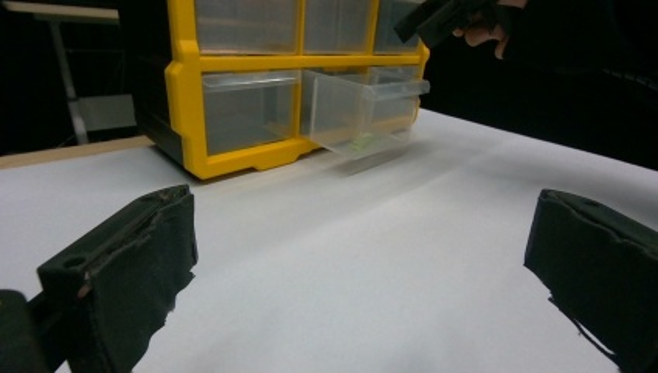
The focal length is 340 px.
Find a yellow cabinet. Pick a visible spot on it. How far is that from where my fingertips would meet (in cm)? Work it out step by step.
Where the fingertips would meet: pixel (357, 209), depth ≈ 11.4 cm
Yellow cabinet: pixel (233, 100), depth ≈ 33.7 cm
Forward = object depth − fingertip depth = 33.7 − 11.4 = 22.3 cm
Right of the fingertips ≈ -10.5 cm
Down from the fingertips ≈ -9.4 cm
Straight-line distance = √(forward² + right² + down²) = √(22.3² + (-10.5)² + (-9.4)²) = 26.4 cm
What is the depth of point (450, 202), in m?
0.352
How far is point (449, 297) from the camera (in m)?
0.225
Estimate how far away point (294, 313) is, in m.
0.202
